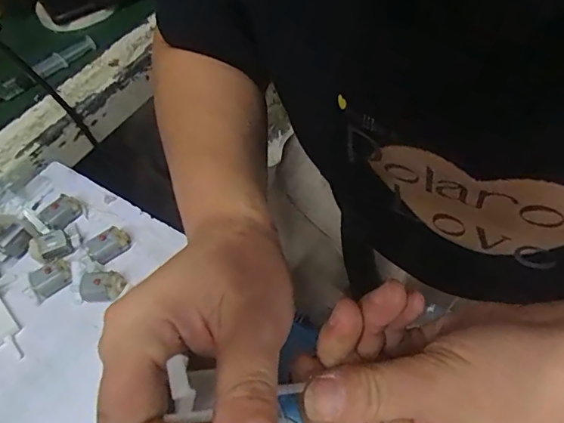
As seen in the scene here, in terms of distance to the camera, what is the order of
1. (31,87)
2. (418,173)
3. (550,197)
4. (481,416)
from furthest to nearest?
(31,87)
(418,173)
(550,197)
(481,416)

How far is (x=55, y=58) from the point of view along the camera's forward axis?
1.642ft

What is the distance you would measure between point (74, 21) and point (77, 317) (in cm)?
36.5

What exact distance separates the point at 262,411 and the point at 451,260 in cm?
25.5

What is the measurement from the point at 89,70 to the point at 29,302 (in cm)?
24.4

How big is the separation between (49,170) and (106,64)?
12.7cm

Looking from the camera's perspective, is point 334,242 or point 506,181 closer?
point 506,181

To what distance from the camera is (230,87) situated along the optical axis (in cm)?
33.2

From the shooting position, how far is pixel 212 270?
0.186 meters

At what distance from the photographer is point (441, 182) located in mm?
231

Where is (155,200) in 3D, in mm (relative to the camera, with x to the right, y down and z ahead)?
(-231, -20, 886)

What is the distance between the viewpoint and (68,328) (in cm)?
33.9

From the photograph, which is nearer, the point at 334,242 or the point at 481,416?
the point at 481,416

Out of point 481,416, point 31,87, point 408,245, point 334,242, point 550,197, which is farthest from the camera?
point 31,87

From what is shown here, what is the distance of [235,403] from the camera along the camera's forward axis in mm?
154

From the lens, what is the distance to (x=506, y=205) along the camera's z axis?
222 millimetres

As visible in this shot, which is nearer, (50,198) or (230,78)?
(230,78)

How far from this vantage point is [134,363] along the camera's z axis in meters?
0.158

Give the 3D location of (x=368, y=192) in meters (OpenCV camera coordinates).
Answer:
(0.067, -0.015, 0.374)

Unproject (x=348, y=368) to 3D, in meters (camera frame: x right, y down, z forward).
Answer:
(0.026, 0.060, 0.186)

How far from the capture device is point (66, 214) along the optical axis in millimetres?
385

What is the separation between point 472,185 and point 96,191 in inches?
12.07

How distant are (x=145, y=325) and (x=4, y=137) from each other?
353 millimetres
